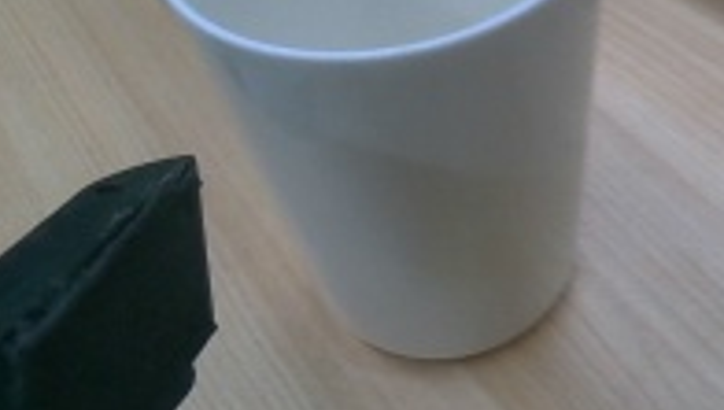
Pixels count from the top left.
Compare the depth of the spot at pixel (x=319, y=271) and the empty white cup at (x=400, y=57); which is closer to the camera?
The empty white cup at (x=400, y=57).
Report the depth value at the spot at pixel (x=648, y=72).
22.6 centimetres.
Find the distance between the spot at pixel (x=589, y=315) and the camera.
18.7 centimetres.
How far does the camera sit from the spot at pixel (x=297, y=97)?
11.6 centimetres.
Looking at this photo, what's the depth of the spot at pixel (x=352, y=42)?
17.3 centimetres.
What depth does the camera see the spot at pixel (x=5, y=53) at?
27.7 centimetres.
